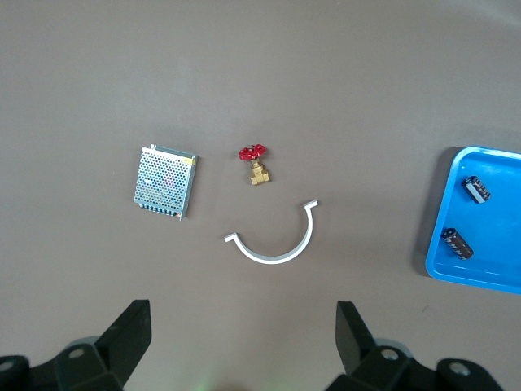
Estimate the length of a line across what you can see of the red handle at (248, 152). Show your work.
True size ≈ 5.2 cm
Edge pixels: (238, 156), (265, 148)
Size in the image = √((265 - 238)² + (156 - 148)²) = 28 px
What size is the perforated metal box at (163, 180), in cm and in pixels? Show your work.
True size ≈ 12.6 cm
Edge pixels: (158, 211), (170, 149)
Size in the image = √((170 - 158)² + (211 - 149)²) = 63 px
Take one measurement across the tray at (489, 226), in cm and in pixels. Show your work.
True size ≈ 26.3 cm
Edge pixels: (471, 285), (495, 150)
Size in the image = √((495 - 471)² + (285 - 150)²) = 137 px
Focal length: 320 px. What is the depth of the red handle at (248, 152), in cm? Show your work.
Depth = focal length · true size / size in the image = 320 · 5.2 / 28 = 59.4 cm
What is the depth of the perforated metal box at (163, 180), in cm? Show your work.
Depth = focal length · true size / size in the image = 320 · 12.6 / 63 = 64.0 cm
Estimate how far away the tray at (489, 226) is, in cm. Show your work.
Depth = focal length · true size / size in the image = 320 · 26.3 / 137 = 61.4 cm
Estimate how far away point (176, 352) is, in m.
0.701
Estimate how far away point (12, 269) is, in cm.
68.9
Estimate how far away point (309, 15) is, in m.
0.579
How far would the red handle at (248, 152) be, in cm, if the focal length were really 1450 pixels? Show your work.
Depth = focal length · true size / size in the image = 1450 · 5.2 / 28 = 269.3 cm
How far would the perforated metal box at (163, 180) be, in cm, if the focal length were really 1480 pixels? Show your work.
Depth = focal length · true size / size in the image = 1480 · 12.6 / 63 = 296.0 cm
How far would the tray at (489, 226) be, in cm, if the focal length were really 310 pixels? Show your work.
Depth = focal length · true size / size in the image = 310 · 26.3 / 137 = 59.5 cm
